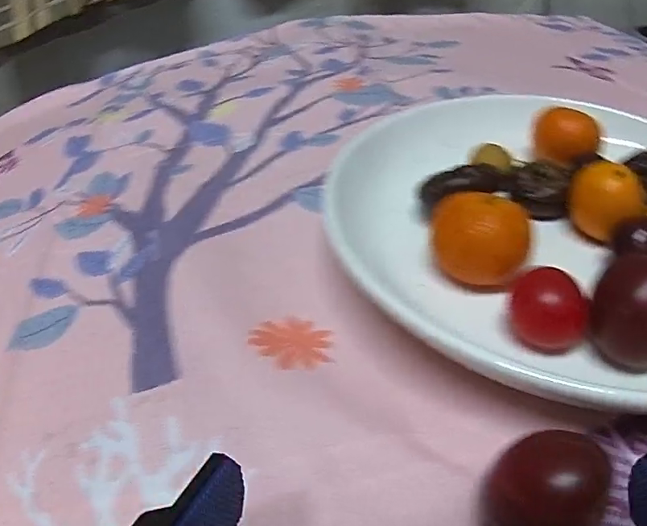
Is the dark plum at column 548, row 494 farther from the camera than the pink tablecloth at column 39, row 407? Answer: no
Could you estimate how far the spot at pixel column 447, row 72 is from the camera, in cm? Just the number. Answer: 43.7
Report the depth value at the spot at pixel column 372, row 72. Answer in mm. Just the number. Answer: 434
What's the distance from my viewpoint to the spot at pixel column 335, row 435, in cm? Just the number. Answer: 16.2
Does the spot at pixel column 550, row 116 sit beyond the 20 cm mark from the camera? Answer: yes
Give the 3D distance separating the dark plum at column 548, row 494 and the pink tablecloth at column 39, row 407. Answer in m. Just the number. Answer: 0.203
